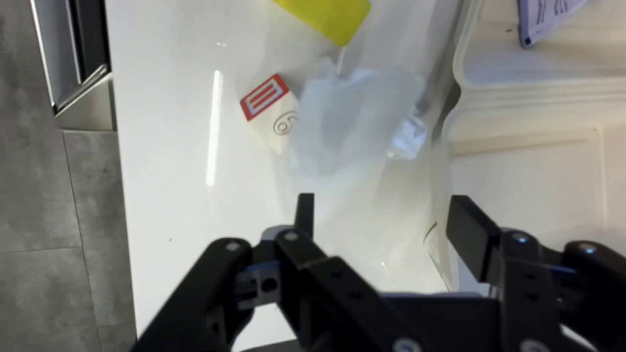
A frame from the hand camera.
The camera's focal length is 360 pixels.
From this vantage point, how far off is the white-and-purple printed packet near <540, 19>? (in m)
approximately 0.256 m
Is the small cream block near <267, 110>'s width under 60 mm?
yes
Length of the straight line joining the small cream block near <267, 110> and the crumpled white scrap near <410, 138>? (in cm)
approximately 11.9 cm
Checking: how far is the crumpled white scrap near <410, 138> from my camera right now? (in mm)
approximately 278 mm
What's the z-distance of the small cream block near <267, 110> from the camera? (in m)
approximately 0.219 m
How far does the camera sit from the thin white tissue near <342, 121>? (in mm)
approximately 247 mm
